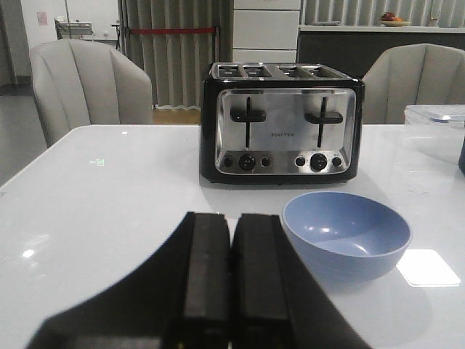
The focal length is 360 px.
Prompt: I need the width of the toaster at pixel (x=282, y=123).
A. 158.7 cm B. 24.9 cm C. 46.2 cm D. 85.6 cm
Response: B. 24.9 cm

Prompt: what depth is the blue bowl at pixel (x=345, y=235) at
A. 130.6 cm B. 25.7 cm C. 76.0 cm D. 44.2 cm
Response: D. 44.2 cm

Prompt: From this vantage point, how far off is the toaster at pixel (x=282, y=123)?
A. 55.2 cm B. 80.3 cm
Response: A. 55.2 cm

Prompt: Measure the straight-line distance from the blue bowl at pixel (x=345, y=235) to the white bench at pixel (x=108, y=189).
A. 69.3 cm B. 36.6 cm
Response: B. 36.6 cm

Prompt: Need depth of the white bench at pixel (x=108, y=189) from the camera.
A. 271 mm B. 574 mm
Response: B. 574 mm

